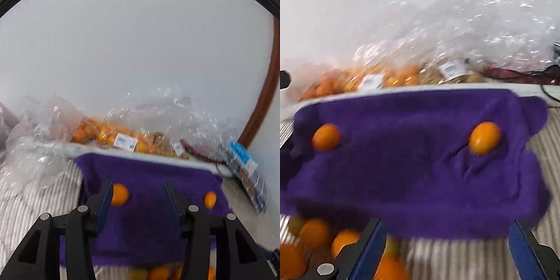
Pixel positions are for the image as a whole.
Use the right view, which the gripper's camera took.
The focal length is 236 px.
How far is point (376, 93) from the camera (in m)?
0.359
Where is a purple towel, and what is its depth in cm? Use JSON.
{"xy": [404, 178], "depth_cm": 26.0}
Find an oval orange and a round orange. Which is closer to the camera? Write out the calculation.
Oval orange: at (484, 138), depth ≈ 25.8 cm
Round orange: at (326, 136), depth ≈ 30.0 cm
Compare the depths: 25.8 < 30.0
Closer to the camera: oval orange
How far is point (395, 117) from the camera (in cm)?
34.9
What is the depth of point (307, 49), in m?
0.460
